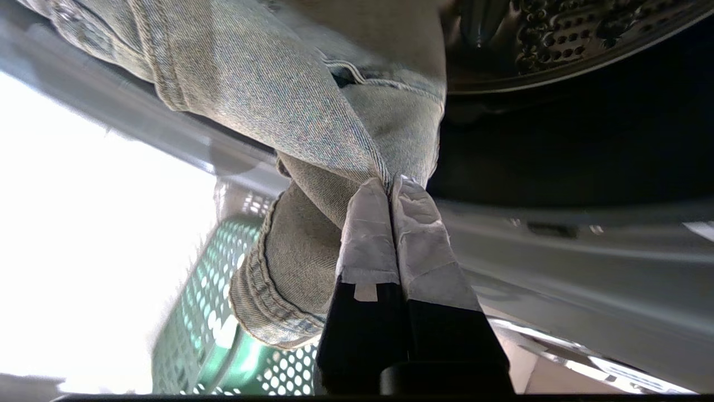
Is the spot at (37,140) less than 120 cm out from the lens? Answer yes or no.
yes
How far back from the lens is the spot at (689,161)?
Somewhere near 18.8 cm.
What is the depth value of the spot at (62,191)?
The depth is 56.4 cm.
What's the as-the-crow-flies distance from the spot at (689,161) to the spot at (467,81)?
About 18.8 cm apart.
Estimate the distance from the camera to the spot at (467,81).
The camera is 33.5 cm from the spot at (467,81).
I need the actual distance from the spot at (37,140) to the spot at (183,269), not the on-screen one.
roughly 30.0 cm
How far is the spot at (98,295) from where the picture was taken?
Approximately 60.3 cm.
How far from the camera would you say the spot at (183,269) is?
Depth: 67.5 cm.
